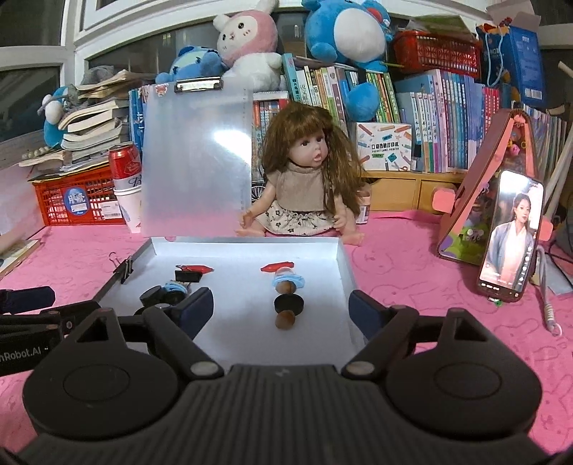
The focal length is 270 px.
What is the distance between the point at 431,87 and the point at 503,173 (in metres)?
0.28

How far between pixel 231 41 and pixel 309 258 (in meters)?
0.51

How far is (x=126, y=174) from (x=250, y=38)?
393 millimetres

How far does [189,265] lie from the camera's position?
0.36 meters

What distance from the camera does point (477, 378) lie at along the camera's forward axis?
4.3 centimetres

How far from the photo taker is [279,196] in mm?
480

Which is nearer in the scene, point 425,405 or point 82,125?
point 425,405

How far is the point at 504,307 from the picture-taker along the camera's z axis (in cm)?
25.2

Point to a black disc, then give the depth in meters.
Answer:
(288, 304), 0.291 meters

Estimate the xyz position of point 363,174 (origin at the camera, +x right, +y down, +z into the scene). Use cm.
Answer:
(15.6, -10.6, 50.0)

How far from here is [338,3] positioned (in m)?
0.41

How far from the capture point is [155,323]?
76mm

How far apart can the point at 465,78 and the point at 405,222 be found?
1.220 ft

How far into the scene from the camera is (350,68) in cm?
48.3

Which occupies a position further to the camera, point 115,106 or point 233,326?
point 115,106

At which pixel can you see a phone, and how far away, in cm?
[510,236], 25.4 cm

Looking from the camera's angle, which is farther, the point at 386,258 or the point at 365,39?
the point at 365,39

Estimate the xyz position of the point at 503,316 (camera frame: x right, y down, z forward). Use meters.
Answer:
(0.278, 0.112, 0.238)

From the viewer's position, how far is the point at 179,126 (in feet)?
1.55
